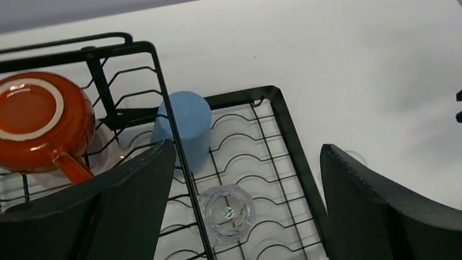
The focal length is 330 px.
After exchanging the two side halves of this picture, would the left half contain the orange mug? No
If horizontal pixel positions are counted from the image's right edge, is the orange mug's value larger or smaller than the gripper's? Larger
